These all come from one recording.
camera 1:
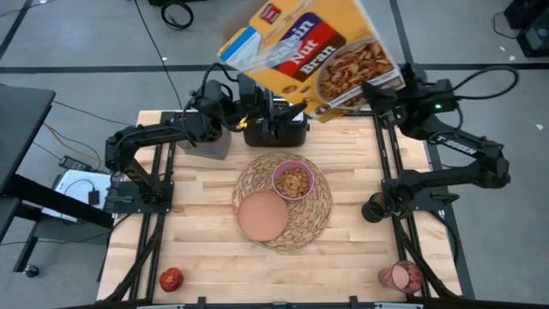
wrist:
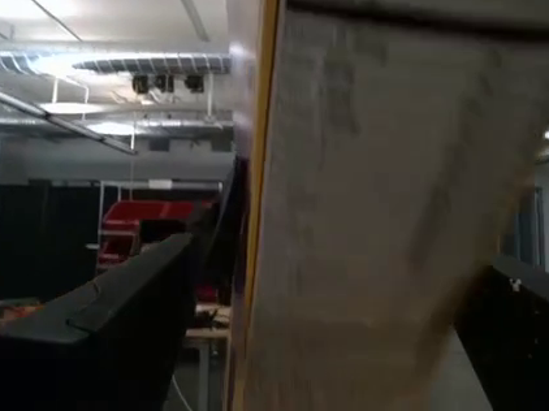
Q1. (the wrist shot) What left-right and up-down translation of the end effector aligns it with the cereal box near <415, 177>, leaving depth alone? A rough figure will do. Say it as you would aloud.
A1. Right one centimetre and up three centimetres

